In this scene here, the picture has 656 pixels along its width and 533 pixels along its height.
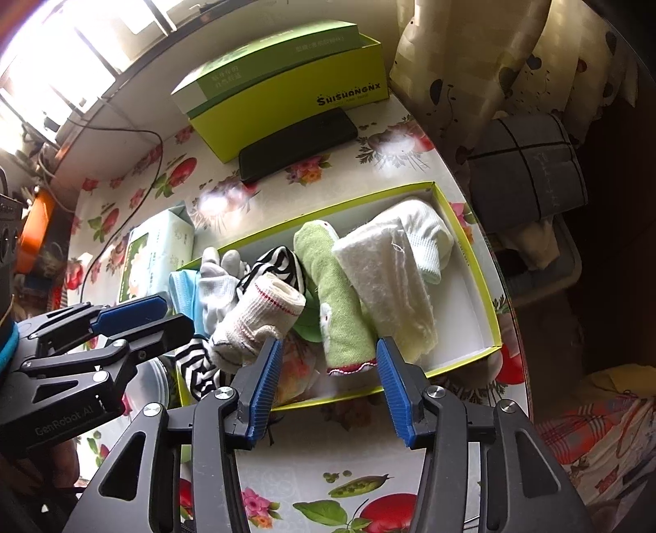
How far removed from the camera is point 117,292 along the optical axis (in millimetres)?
323

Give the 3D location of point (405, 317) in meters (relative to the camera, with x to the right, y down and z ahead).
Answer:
(0.052, 0.026, 0.162)

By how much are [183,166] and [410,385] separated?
48.0 centimetres

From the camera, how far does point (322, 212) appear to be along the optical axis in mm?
221

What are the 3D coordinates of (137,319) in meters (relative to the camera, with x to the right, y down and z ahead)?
(-0.132, 0.028, 0.137)

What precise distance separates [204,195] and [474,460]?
450mm

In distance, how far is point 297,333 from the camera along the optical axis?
19.6cm

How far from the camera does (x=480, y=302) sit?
17.3cm

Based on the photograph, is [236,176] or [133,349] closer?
[133,349]

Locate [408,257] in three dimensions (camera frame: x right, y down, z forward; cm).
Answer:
(5.1, -1.3, 15.4)

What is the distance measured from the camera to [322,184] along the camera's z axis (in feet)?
0.89

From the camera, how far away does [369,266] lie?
15.6cm

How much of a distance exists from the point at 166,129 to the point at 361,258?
0.54m

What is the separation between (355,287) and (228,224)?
7.93 inches

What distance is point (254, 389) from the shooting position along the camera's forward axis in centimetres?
8.1

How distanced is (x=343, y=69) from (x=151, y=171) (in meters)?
0.44

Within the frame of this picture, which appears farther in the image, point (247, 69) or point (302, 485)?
point (247, 69)

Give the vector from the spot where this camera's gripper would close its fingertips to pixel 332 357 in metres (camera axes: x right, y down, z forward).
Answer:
(0.002, 0.014, 0.026)

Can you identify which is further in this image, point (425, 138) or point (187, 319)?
point (425, 138)

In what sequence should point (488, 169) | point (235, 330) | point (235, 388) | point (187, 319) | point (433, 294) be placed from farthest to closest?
point (488, 169) > point (433, 294) > point (235, 330) > point (187, 319) > point (235, 388)

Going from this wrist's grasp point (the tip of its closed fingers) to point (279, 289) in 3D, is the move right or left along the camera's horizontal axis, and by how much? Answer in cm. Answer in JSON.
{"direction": "left", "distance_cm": 3.3}

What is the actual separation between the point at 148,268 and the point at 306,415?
0.711 feet

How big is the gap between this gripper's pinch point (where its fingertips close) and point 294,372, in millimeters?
70

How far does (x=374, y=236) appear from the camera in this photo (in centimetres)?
15.3

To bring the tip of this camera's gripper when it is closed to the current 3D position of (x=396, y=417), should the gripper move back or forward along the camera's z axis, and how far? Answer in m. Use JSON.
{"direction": "back", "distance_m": 0.048}

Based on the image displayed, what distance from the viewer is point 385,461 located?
0.557 feet

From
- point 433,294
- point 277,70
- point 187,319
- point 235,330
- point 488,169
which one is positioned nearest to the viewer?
point 187,319
